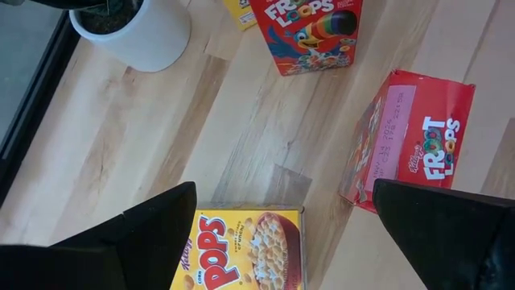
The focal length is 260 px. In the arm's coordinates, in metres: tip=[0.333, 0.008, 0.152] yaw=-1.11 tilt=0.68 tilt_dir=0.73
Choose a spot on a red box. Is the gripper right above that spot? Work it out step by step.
Red box: pixel (308, 27)
Where the gripper would land: (302, 211)
Offset right in the picture ~ 0.016 m
Offset up in the picture ~ 0.128 m
Picture right, in the arm's axes = (cos(yaw), sin(yaw)) = (cos(-1.11), sin(-1.11)) = (0.445, -0.896)
Picture up, in the arm's axes = (-sin(yaw), cos(yaw)) = (0.896, 0.445)
Move = offset right * picture right + offset up * picture up = 0.016 * (0.445, -0.896) + 0.128 * (0.896, 0.445) = (0.122, 0.043) m
Target = tip + move = (0.333, 0.008) + (0.122, 0.043) = (0.455, 0.051) m
Distance to move = sqrt(0.122**2 + 0.043**2) = 0.129 m
Lined up (within 0.02 m)? 0.129 >= 0.02, so no
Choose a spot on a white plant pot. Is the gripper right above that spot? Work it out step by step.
White plant pot: pixel (147, 44)
Where the gripper would land: (302, 211)
Offset right in the picture ~ -0.148 m
Offset up in the picture ~ 0.167 m
Picture right, in the arm's axes = (cos(yaw), sin(yaw)) = (cos(-1.11), sin(-1.11)) = (0.445, -0.896)
Picture up, in the arm's axes = (-sin(yaw), cos(yaw)) = (0.896, 0.445)
Move = offset right * picture right + offset up * picture up = -0.148 * (0.445, -0.896) + 0.167 * (0.896, 0.445) = (0.084, 0.207) m
Target = tip + move = (0.333, 0.008) + (0.084, 0.207) = (0.417, 0.215) m
Distance to move = sqrt(0.084**2 + 0.207**2) = 0.223 m
Lined up (within 0.02 m)? 0.223 >= 0.02, so no
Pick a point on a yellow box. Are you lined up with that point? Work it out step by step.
Yellow box: pixel (245, 14)
Where the gripper would land: (302, 211)
Offset right in the picture ~ -0.049 m
Offset up in the picture ~ 0.205 m
Picture right, in the arm's axes = (cos(yaw), sin(yaw)) = (cos(-1.11), sin(-1.11)) = (0.445, -0.896)
Picture up, in the arm's axes = (-sin(yaw), cos(yaw)) = (0.896, 0.445)
Move = offset right * picture right + offset up * picture up = -0.049 * (0.445, -0.896) + 0.205 * (0.896, 0.445) = (0.162, 0.135) m
Target = tip + move = (0.333, 0.008) + (0.162, 0.135) = (0.495, 0.143) m
Distance to move = sqrt(0.162**2 + 0.135**2) = 0.211 m
Lined up (within 0.02 m)? 0.211 >= 0.02, so no
